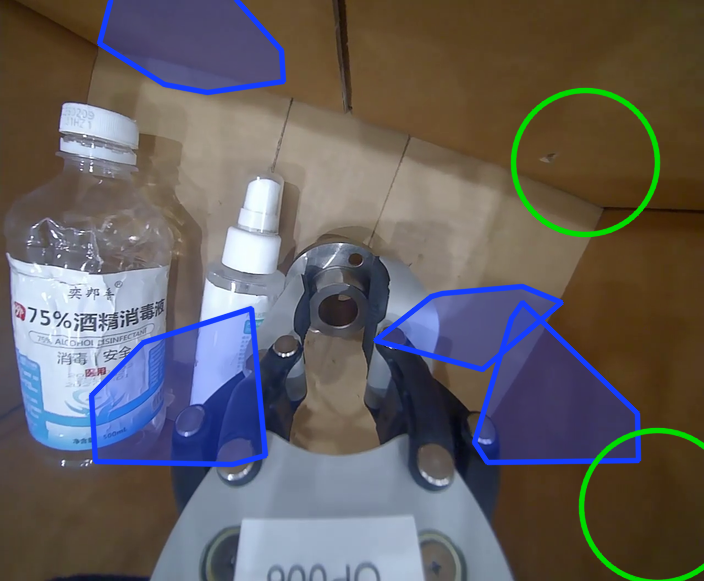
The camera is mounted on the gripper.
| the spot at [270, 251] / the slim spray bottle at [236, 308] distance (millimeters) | 30 |
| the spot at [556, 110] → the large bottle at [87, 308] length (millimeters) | 176 |
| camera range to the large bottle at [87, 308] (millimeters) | 103 |
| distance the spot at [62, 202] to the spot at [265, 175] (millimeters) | 82 |
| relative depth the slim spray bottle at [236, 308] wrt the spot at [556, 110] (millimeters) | 53 |
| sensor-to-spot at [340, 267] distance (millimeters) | 123 |
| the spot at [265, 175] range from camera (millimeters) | 129 |
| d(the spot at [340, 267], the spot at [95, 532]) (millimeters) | 172 |
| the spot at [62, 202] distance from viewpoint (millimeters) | 98 |
